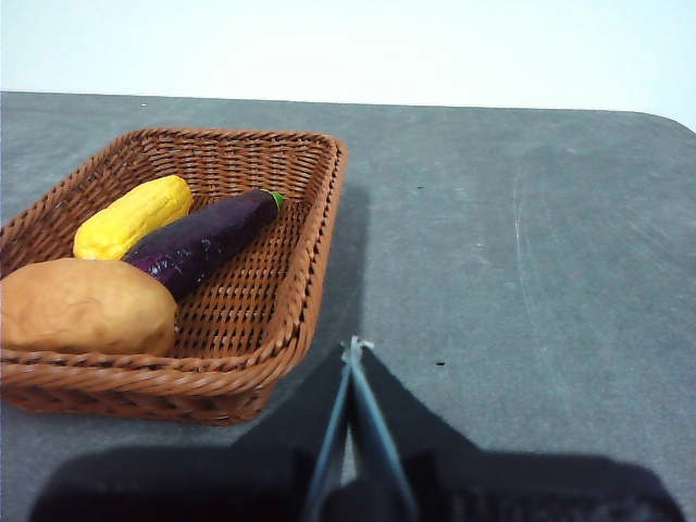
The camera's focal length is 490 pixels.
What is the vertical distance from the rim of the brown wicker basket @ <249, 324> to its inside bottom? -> 5 centimeters
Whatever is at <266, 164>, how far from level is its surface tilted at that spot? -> 74°
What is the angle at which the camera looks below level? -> 34°
